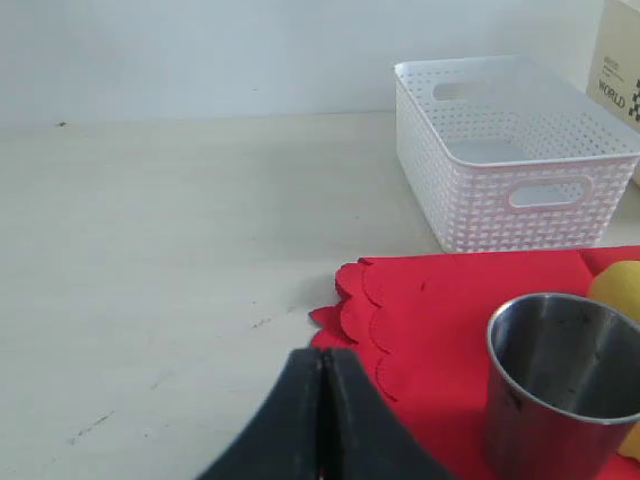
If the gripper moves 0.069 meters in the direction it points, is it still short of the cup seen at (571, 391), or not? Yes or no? yes
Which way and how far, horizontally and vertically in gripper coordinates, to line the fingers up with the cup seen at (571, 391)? right 5.2 inches; down 4.2 inches
